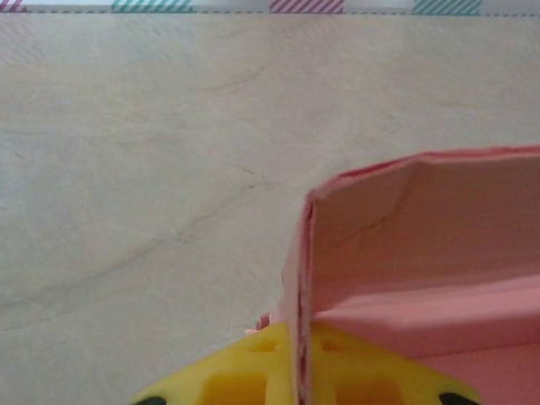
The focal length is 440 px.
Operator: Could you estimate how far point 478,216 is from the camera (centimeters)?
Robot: 9.4 centimeters
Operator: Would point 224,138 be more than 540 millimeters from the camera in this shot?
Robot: No
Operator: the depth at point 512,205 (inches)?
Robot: 3.6 inches
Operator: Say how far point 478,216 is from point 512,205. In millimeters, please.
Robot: 7 millimeters
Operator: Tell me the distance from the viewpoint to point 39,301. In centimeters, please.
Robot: 22.1 centimeters
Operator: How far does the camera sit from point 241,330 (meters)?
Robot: 0.212 meters
